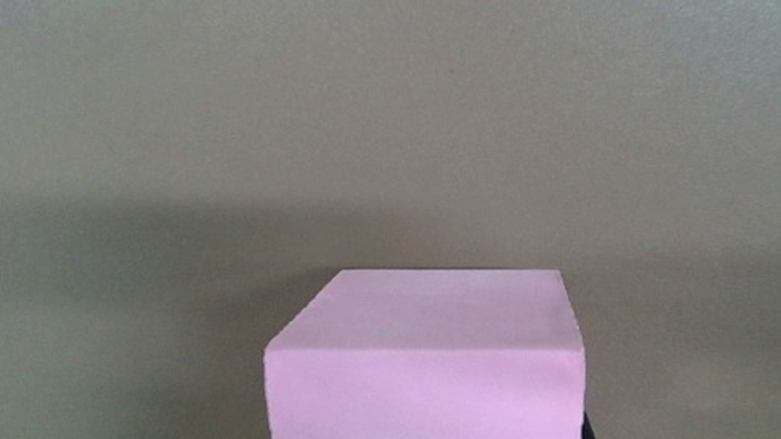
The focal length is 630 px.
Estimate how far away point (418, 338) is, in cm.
12.3
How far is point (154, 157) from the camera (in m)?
0.19
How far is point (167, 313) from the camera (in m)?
0.20
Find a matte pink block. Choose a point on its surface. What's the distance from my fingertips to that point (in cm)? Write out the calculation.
Where the fingertips would meet: pixel (438, 435), depth ≈ 16.4 cm
Matte pink block: pixel (423, 389), depth ≈ 11.7 cm
Ahead = object depth − fingertip depth = 11.7 − 16.4 = -4.7 cm
Right of the fingertips ≈ 0.0 cm
Down from the fingertips ≈ -2.6 cm
Total distance = √(ahead² + right² + down²) = √((-4.7)² + 0.0² + (-2.6)²) = 5.4 cm
